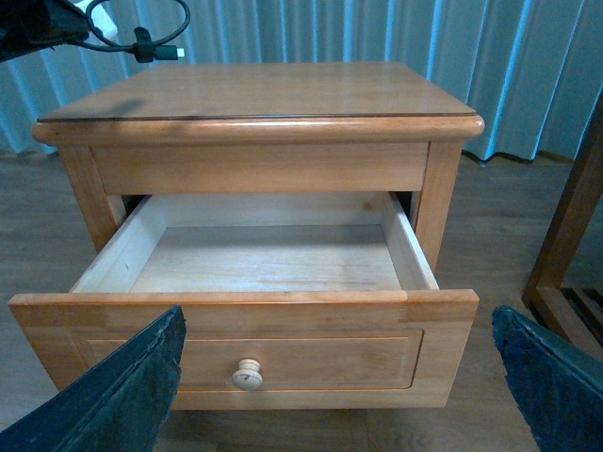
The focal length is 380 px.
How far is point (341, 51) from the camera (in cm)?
145.0
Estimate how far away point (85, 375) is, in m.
0.074
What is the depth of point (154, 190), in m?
0.435
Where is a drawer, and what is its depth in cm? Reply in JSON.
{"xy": [311, 352], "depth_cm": 31.8}
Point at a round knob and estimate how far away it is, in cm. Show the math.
Location: (248, 373)
Endpoints: (247, 359), (247, 390)
Span in the image = 390 − 359 = 31 px
True span ≈ 2.5 cm
Distance from the camera = focal length × true span / span in the image = 380 × 2.5 / 31 = 30.6 cm
